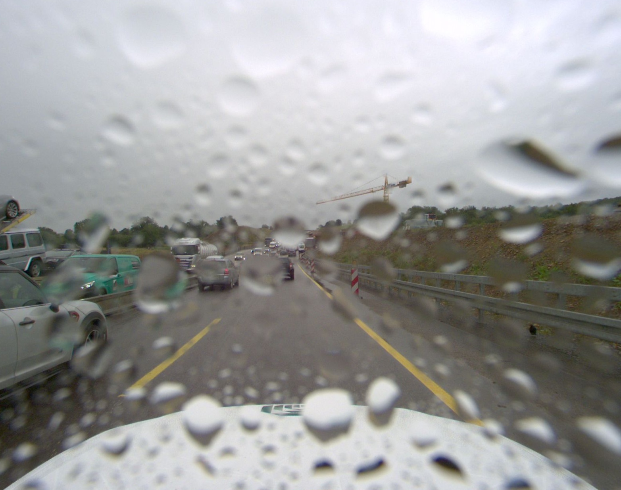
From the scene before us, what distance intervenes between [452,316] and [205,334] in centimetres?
658

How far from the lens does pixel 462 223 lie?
3272 cm

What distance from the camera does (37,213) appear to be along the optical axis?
45.7 feet

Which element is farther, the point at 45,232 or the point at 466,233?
the point at 466,233

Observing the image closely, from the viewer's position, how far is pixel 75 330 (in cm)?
463

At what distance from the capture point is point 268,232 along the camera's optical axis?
26.8m

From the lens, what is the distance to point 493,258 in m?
21.9

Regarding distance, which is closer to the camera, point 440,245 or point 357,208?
point 357,208

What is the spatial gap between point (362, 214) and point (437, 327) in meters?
7.08

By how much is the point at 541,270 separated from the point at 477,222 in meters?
16.2

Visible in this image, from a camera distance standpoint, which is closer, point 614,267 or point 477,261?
point 614,267

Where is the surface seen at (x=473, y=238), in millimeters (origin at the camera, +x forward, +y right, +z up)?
(27151, 11101, 384)

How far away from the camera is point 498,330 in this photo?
27.6 feet

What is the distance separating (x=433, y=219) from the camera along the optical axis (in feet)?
185

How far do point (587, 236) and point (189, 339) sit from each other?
17.4 metres

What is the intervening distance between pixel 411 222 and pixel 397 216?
43.8 meters

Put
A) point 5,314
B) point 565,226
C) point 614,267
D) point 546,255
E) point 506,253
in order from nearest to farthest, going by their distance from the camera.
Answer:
1. point 5,314
2. point 614,267
3. point 546,255
4. point 565,226
5. point 506,253

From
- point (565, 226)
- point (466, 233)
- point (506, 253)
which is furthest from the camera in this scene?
point (466, 233)

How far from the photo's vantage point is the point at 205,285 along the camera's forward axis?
18.5 meters

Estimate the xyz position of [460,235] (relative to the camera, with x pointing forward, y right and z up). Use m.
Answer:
(30.60, 11.51, 0.67)

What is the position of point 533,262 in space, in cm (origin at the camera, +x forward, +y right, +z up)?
(1816, 1006, -83)

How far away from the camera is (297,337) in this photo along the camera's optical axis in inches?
298

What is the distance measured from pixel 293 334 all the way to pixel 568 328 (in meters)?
4.68
